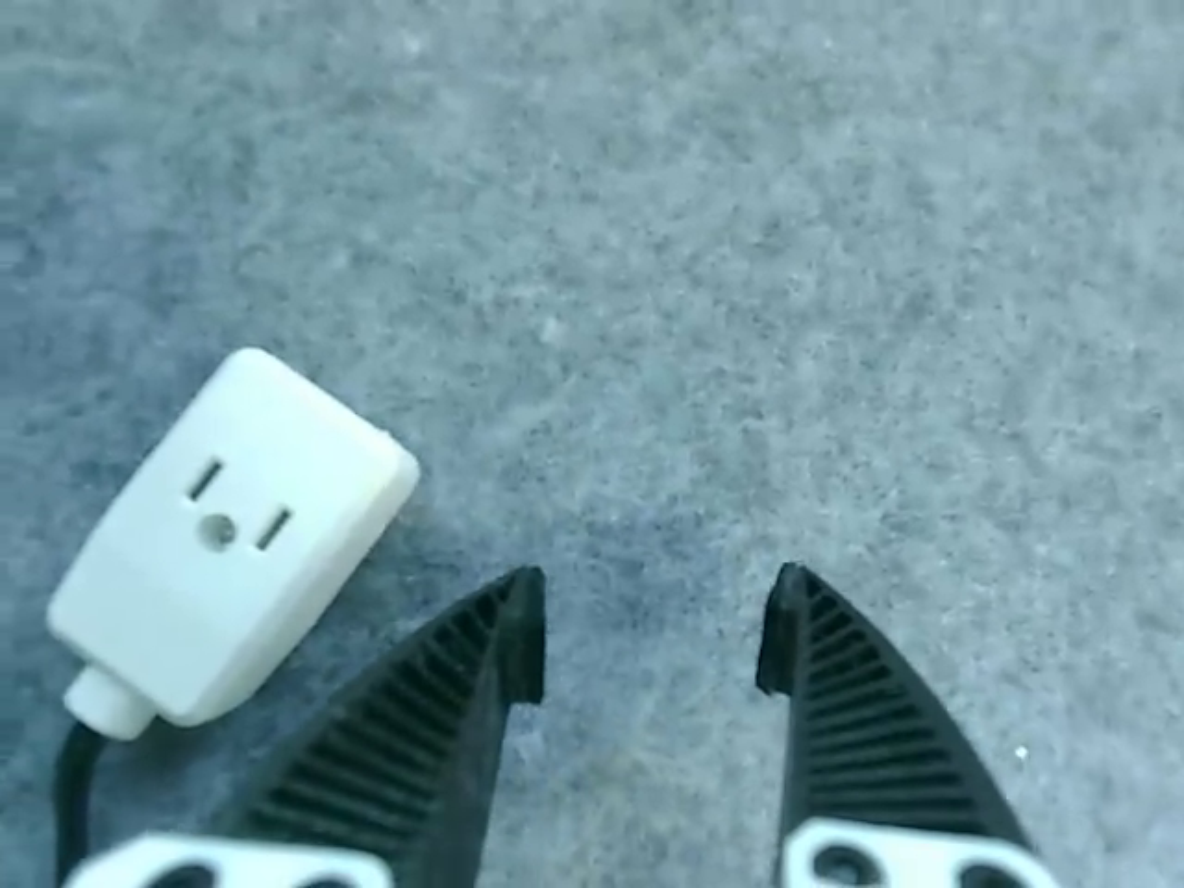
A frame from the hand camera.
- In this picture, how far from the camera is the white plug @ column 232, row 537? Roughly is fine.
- Maybe 12 centimeters.
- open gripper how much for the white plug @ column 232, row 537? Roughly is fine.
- I'd put it at 3 centimeters.
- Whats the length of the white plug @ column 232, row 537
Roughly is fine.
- Probably 6 centimeters.
